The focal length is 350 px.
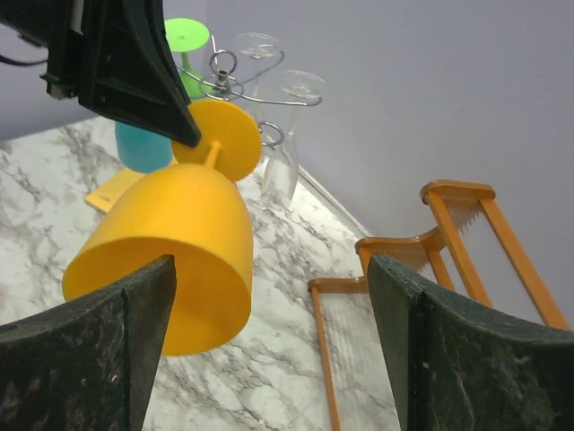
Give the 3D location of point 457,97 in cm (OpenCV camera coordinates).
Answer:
(26.5, -18.7, 54.9)

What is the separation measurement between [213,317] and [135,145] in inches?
15.49

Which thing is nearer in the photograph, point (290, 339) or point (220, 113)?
point (220, 113)

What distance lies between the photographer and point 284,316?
24.50 inches

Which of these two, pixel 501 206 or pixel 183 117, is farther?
pixel 501 206

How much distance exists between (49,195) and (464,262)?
0.71 metres

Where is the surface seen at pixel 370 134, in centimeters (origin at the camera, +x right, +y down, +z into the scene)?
(16.2, -16.3, 69.6)

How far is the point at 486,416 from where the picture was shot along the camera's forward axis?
69mm

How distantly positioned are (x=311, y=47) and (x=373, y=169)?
27.5cm

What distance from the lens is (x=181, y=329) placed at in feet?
0.55

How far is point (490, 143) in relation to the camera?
1.782 feet

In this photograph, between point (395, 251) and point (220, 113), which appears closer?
point (220, 113)

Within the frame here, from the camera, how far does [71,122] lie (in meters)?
0.81

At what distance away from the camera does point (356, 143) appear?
2.395 feet

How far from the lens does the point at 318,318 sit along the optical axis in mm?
615

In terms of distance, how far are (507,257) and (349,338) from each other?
0.979ft

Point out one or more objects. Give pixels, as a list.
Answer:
- green glass (186, 37)

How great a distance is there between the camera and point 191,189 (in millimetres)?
175
